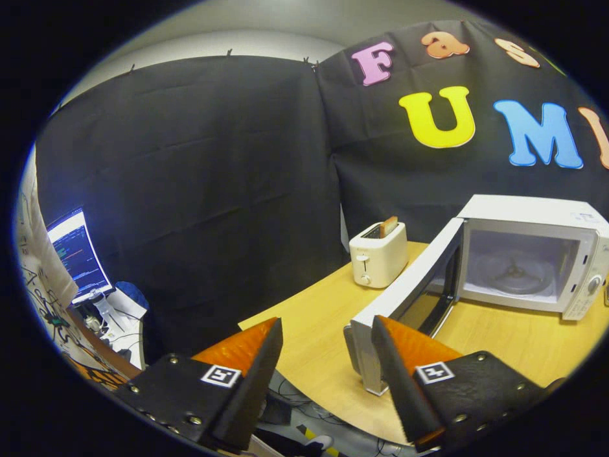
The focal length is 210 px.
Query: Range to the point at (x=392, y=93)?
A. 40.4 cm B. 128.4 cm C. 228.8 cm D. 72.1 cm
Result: D.
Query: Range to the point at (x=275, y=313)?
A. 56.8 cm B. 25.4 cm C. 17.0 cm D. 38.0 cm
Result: A.
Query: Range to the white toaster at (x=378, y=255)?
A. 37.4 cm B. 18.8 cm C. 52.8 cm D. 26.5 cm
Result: C.
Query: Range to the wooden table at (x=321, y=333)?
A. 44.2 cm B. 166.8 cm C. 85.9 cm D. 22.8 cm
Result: A.
